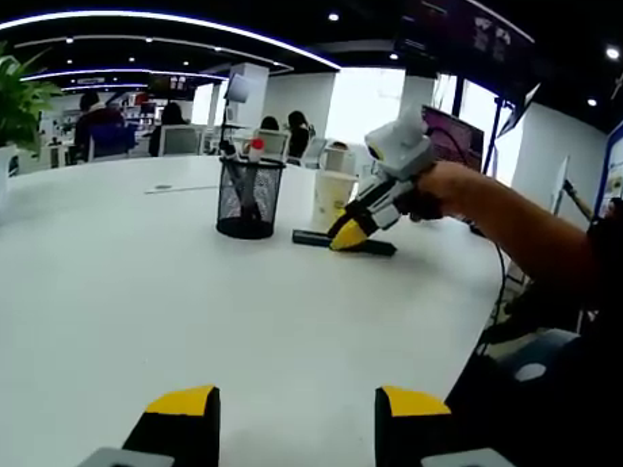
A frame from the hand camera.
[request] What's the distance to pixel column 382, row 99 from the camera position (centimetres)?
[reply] I'd estimate 487.9 cm.
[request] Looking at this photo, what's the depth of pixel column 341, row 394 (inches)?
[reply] Roughly 6.2 in from the viewpoint.
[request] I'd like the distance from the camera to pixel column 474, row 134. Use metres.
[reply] Roughly 0.989 m from the viewpoint.
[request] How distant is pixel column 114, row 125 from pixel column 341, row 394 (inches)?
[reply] About 105.3 in, straight-line.
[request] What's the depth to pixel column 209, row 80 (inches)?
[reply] I'd say 222.2 in.
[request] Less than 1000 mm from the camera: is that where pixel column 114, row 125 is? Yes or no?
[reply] No.
